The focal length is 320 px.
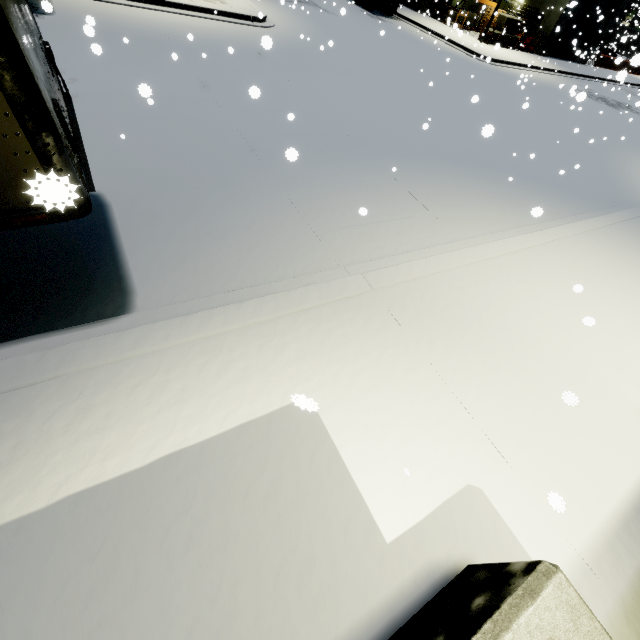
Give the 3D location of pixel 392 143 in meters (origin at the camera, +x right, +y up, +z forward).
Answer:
(2.05, 4.99, 9.04)

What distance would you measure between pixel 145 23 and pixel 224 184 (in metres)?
9.98

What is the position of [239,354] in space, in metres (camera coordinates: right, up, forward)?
(-0.88, -0.38, 3.51)

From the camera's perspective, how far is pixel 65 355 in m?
3.06

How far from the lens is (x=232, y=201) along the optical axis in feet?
18.7

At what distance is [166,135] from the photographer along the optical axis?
21.7 feet

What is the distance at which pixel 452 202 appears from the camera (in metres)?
7.57

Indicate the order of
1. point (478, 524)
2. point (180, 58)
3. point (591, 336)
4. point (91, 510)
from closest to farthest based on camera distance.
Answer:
1. point (91, 510)
2. point (478, 524)
3. point (591, 336)
4. point (180, 58)

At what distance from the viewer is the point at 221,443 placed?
2914mm

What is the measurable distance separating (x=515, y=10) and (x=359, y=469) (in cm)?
4132

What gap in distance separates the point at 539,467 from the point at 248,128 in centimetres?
851

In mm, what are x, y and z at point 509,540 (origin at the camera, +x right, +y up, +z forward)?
(1738, -2023, 2936)

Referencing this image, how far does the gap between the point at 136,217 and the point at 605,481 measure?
6969 millimetres

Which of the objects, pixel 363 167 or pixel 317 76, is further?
pixel 317 76

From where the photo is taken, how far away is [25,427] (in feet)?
8.72

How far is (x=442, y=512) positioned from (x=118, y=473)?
285cm

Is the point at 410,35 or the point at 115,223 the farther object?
the point at 410,35

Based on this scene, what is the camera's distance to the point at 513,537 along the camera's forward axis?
2.96 m

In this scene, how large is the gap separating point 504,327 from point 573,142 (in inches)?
552

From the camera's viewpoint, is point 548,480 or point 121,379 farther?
point 548,480

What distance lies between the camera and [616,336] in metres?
5.24

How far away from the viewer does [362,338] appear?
4.04m

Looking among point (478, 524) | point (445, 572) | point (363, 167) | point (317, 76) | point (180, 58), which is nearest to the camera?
point (445, 572)
